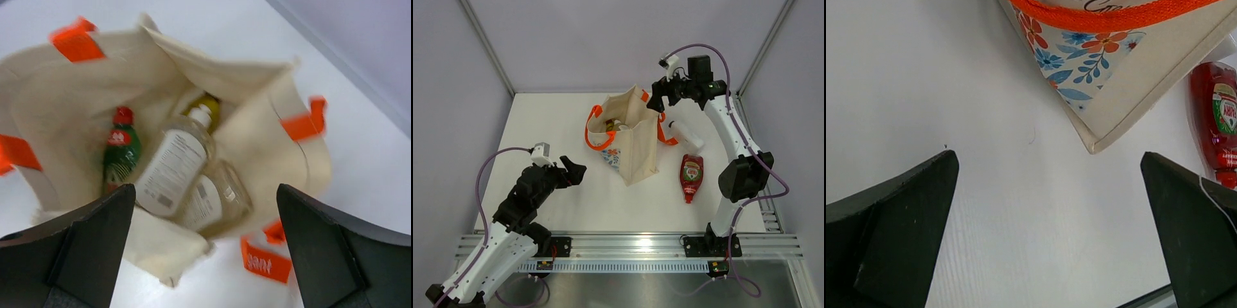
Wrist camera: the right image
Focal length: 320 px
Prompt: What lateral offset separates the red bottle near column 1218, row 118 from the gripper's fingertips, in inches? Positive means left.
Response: -10.0

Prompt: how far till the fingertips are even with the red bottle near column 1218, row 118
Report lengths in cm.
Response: 24.4

